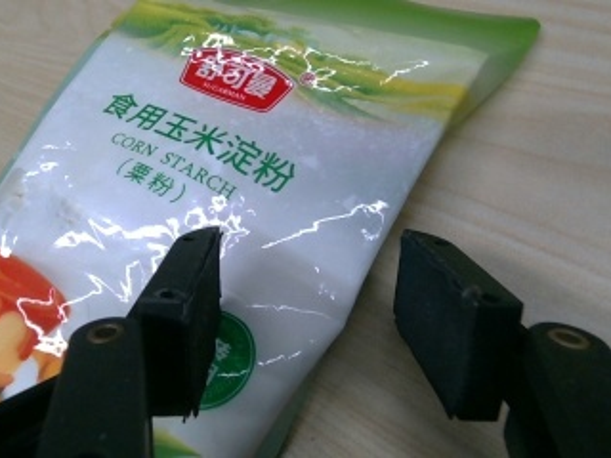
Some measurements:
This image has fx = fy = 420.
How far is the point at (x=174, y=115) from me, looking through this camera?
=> 5.2 inches
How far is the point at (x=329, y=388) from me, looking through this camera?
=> 4.6 inches
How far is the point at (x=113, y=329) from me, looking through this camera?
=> 2.5 inches
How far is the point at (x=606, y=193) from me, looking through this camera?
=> 4.7 inches
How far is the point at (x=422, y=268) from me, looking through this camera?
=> 3.4 inches
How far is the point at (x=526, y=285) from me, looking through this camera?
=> 4.6 inches
